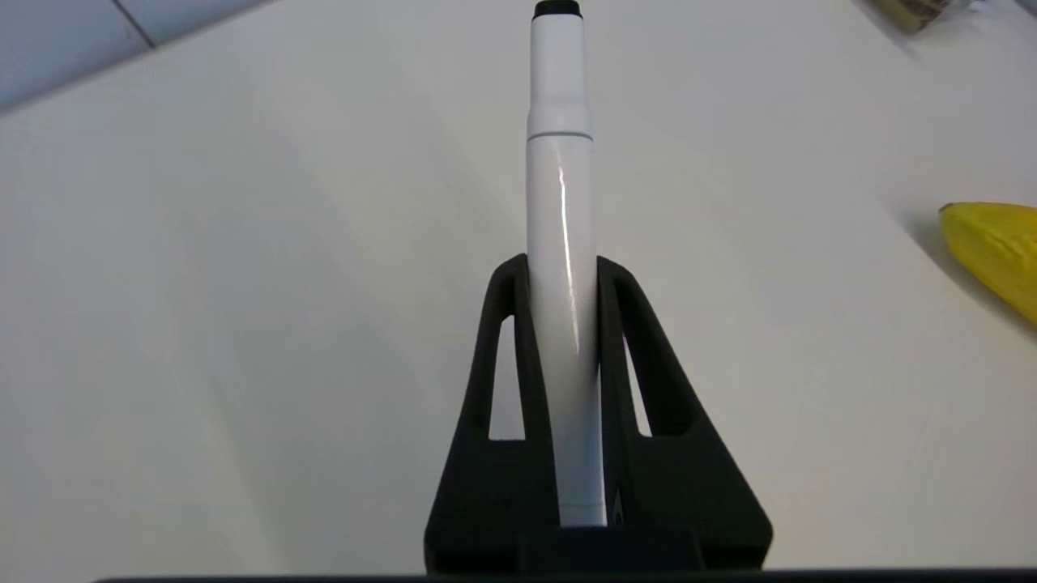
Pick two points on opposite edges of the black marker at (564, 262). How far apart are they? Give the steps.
Real size ~ 1.5 cm
Edges: (528, 264), (596, 262)
Size in pixels = sqrt((596 - 528)**2 + (264 - 262)**2) = 68 px
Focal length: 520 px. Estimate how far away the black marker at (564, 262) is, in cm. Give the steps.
Distance = focal length * real size / size in pixels = 520 * 1.5 / 68 = 11.5 cm
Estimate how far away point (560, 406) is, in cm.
11.1
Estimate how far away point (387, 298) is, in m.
0.217
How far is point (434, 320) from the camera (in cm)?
21.5
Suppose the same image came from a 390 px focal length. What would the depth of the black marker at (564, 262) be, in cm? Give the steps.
Distance = focal length * real size / size in pixels = 390 * 1.5 / 68 = 8.6 cm
